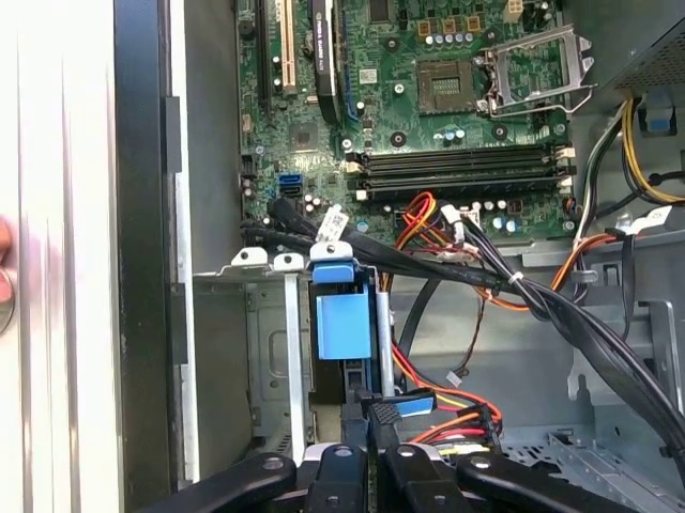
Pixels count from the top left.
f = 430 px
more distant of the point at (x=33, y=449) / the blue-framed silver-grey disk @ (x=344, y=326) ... The point at (x=33, y=449).
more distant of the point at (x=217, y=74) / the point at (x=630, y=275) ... The point at (x=217, y=74).
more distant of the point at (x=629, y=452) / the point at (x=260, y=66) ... The point at (x=260, y=66).
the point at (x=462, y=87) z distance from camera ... 31.6 cm.
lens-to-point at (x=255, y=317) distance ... 33.1 cm.
